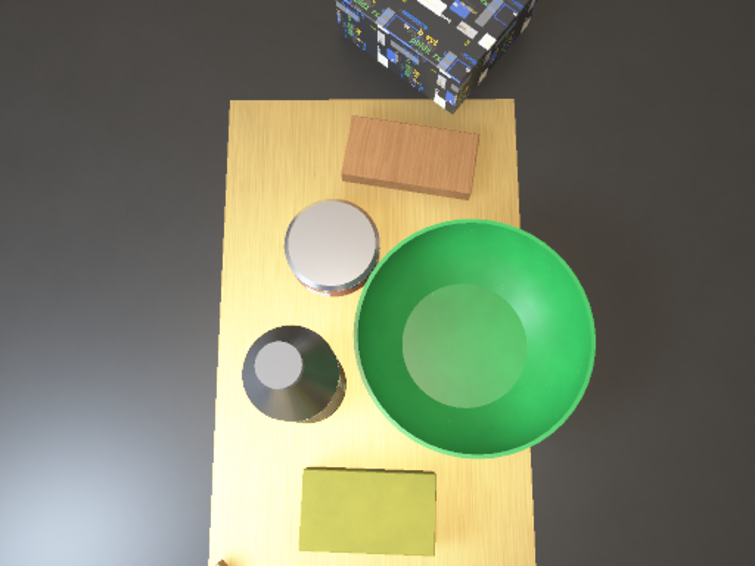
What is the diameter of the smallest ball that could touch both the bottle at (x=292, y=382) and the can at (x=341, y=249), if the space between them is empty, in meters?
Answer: 0.05
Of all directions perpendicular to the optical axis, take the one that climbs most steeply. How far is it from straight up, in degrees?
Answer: 78
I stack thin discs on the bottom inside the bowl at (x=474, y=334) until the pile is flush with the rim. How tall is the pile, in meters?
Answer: 0.07
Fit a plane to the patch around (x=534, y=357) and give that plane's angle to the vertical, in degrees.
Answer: 54
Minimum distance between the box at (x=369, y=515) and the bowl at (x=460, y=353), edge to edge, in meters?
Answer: 0.02
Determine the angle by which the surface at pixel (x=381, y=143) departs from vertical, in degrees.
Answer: 90
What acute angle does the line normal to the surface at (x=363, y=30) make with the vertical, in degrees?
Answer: 90
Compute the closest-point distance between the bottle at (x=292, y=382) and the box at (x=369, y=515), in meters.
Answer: 0.04
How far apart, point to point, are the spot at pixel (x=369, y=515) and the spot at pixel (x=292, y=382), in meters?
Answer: 0.17
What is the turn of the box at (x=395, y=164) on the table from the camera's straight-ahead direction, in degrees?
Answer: 79
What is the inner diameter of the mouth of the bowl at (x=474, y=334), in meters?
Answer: 0.19
